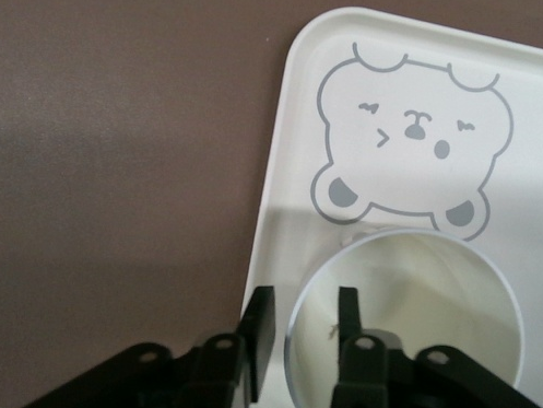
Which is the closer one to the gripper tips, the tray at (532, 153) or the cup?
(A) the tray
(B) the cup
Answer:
B
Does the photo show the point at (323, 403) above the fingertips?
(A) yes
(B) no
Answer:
B
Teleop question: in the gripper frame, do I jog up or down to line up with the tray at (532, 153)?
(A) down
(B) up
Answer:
B
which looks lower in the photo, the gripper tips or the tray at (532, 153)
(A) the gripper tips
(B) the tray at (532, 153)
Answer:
A
